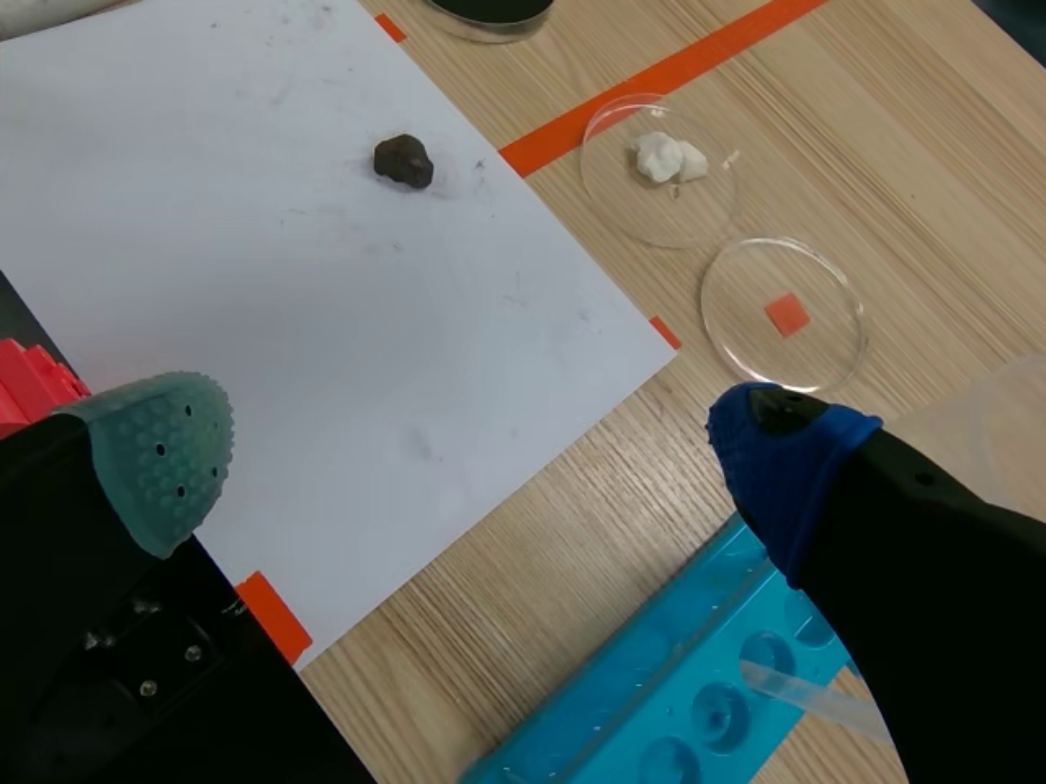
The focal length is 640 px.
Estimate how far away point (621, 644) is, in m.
0.250
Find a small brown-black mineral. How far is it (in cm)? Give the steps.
Location: (401, 159)
Endpoints: (377, 148), (433, 169)
Span in the image = sqrt((433 - 377)^2 + (169 - 148)^2) = 60 px
Real span: about 2.8 cm
Depth = focal length * real span / span in the image = 640 * 2.8 / 60 = 29.9 cm
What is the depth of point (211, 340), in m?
0.264
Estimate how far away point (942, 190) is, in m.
0.389
